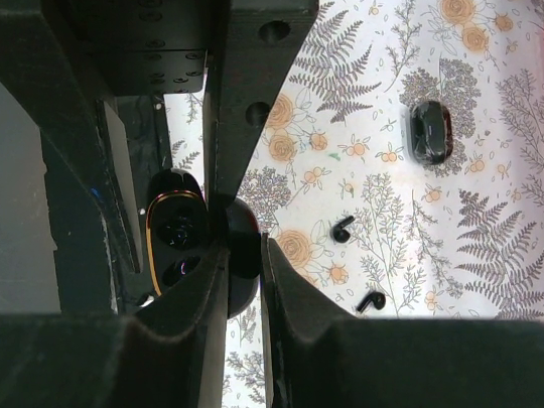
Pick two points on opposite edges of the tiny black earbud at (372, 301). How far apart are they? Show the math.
True size ≈ 2.5 cm
Opposite edges: (360, 303), (385, 299)
Size in pixels = sqrt((385 - 360)^2 + (303 - 299)^2) = 25 px
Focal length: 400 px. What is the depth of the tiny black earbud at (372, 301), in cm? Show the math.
Depth = focal length * true size / size in pixels = 400 * 2.5 / 25 = 40.0 cm
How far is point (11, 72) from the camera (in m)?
0.10
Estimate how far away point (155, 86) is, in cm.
16.1
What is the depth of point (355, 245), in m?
0.41
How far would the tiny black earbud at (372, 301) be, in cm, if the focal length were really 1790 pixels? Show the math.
Depth = focal length * true size / size in pixels = 1790 * 2.5 / 25 = 179.0 cm
